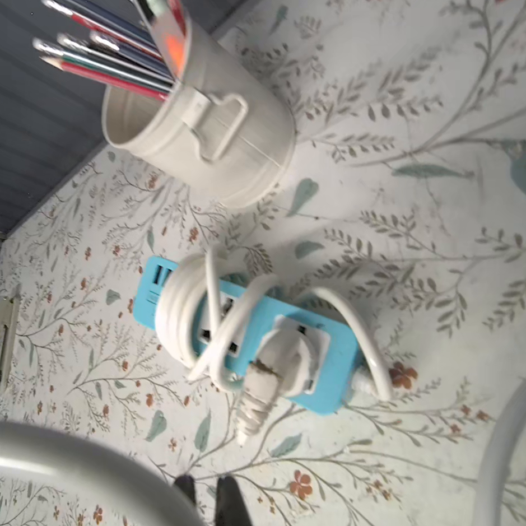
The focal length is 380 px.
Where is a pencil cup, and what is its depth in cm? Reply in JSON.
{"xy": [217, 134], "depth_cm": 24.3}
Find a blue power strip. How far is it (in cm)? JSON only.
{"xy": [333, 338], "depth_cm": 20.5}
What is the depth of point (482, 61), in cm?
20.7
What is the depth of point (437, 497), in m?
0.185
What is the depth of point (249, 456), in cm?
26.6
